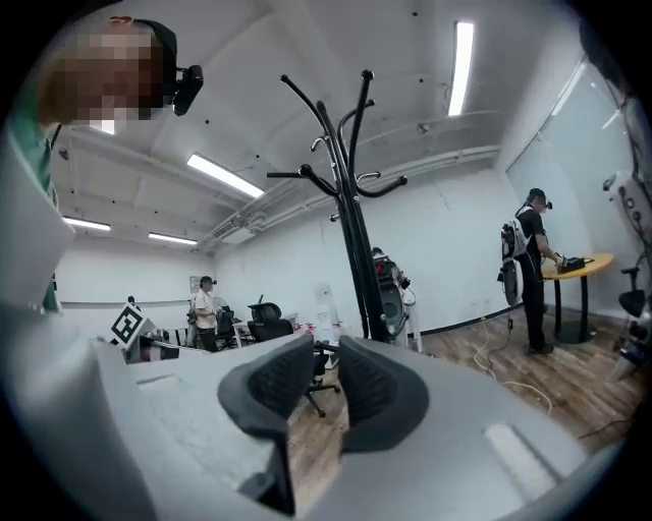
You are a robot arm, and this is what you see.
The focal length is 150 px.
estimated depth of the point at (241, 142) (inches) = 82
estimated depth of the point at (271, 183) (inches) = 130
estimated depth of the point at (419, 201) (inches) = 101
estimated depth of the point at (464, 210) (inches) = 87
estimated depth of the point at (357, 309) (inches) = 112
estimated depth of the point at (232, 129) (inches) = 71
